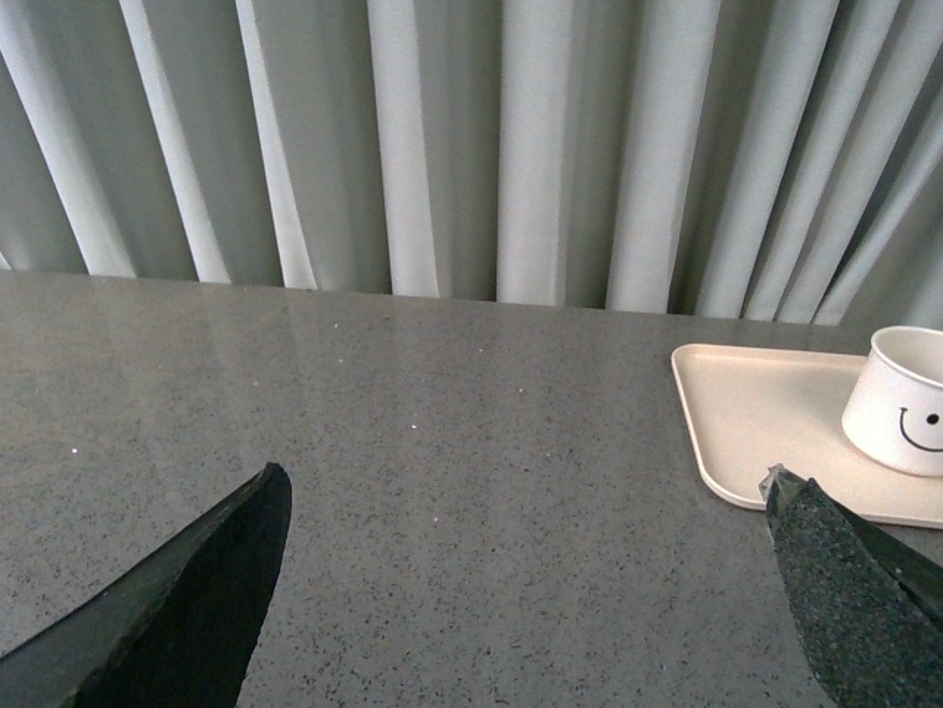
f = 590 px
Prompt: Looking down from my wrist, is the mug off to my left? (Y/N)
Response: N.

Prompt: How far in front of the tool tip does the mug sit along the gripper's pointing direction, ignoring sideways offset?
Response: To be level with the mug, the gripper must still advance 26.7 cm.

